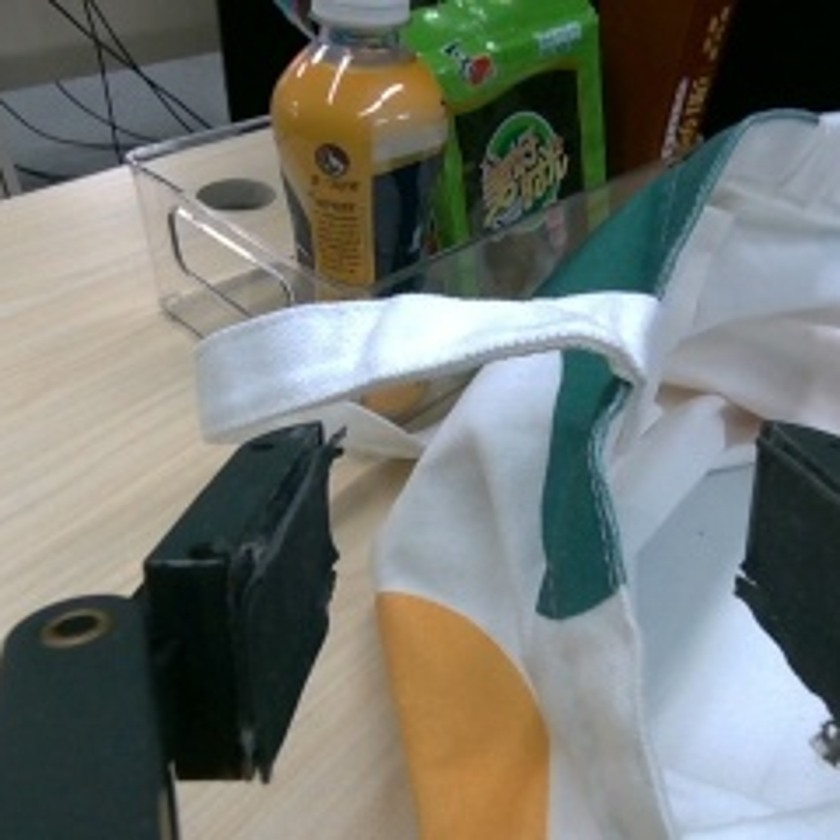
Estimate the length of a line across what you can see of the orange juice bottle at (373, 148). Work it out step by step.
True size ≈ 5.5 cm
Edge pixels: (278, 148), (442, 148)
Apparent size = 442 − 278 = 164 px
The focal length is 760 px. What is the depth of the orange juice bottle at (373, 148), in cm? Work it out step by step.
Distance from the camera = focal length × true size ÷ apparent size = 760 × 5.5 ÷ 164 = 25.5 cm
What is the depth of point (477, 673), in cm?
18.1
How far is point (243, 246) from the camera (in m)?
0.29
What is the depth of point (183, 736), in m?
0.07
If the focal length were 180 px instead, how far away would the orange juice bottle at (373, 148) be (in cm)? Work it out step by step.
Distance from the camera = focal length × true size ÷ apparent size = 180 × 5.5 ÷ 164 = 6.0 cm
